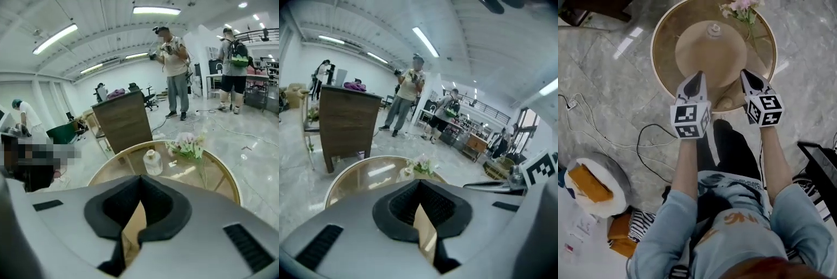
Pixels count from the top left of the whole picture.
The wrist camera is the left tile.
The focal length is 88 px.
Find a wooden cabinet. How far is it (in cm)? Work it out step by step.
Pixel: (124, 121)
Opposite edges: (102, 130), (146, 114)
Apparent size = sqrt((146 - 102)^2 + (130 - 114)^2) = 47 px
Physical size: about 45.9 cm
Distance = focal length * physical size / apparent size = 88 * 45.9 / 47 = 85.9 cm
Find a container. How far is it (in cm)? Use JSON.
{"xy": [153, 162], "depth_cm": 31.8}
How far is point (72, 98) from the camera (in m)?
3.84
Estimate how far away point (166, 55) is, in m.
1.19
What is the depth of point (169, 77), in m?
1.44
